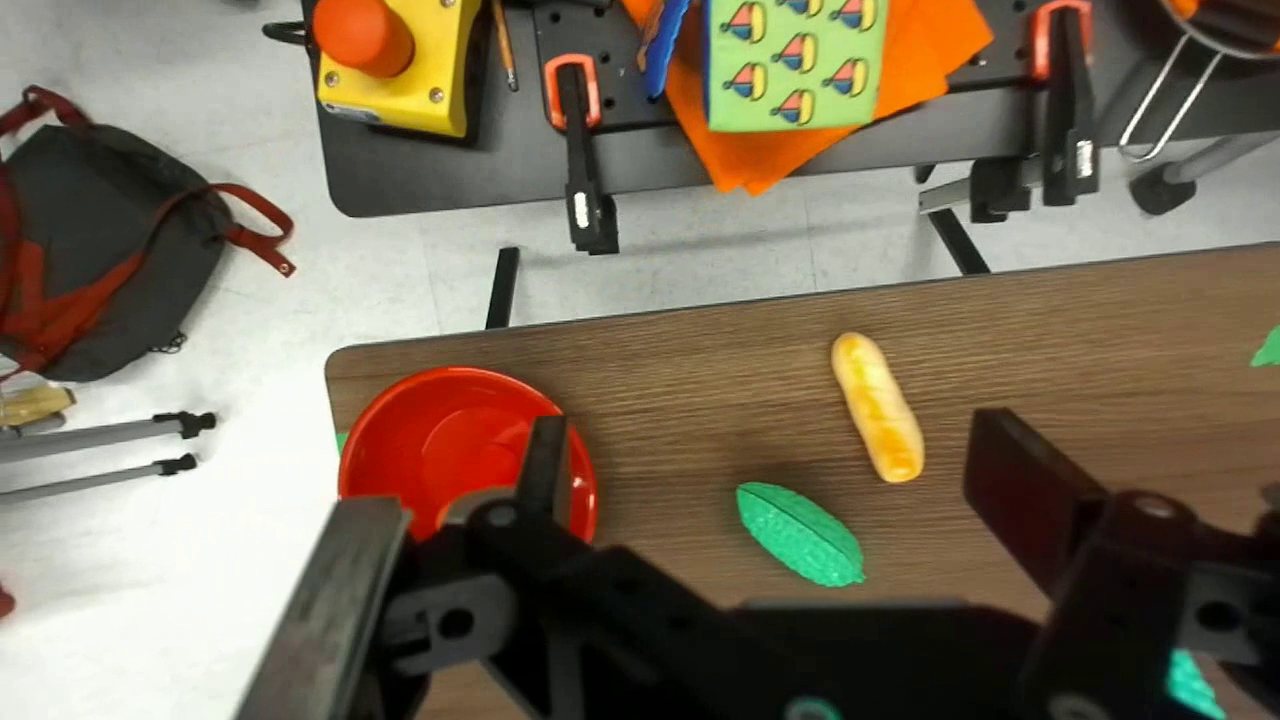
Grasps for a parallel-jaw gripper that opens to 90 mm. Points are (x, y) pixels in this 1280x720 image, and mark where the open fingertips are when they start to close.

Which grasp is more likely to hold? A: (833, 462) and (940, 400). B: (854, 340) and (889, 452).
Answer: A

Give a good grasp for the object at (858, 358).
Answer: [[834, 420], [914, 386]]

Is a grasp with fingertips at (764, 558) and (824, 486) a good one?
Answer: Yes

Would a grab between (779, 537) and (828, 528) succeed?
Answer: No

